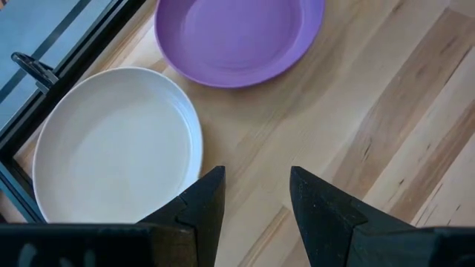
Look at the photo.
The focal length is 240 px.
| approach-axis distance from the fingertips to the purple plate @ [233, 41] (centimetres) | 21.4 |
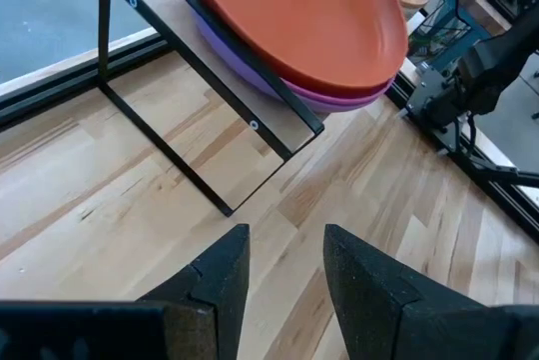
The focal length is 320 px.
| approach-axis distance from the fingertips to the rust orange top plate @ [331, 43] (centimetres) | 18.4 |
